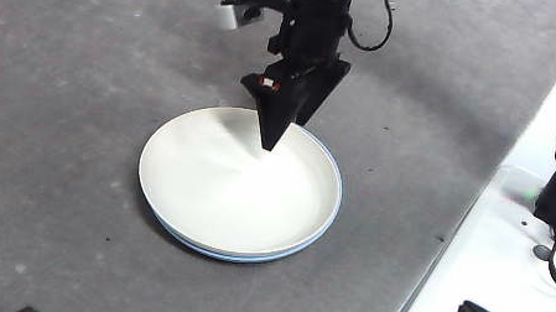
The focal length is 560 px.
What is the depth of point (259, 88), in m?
0.550
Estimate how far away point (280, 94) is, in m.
0.537
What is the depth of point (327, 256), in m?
0.548
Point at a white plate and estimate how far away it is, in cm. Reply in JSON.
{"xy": [237, 199], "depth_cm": 57.2}
